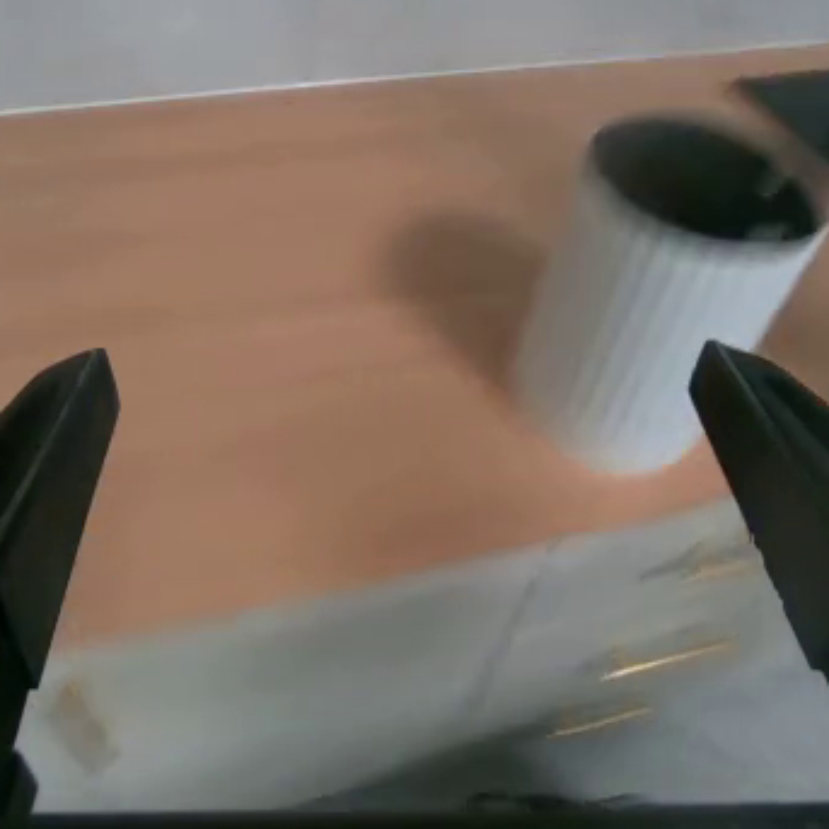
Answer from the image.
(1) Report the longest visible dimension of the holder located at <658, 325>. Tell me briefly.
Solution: About 22.7cm.
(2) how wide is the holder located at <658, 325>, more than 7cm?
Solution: yes
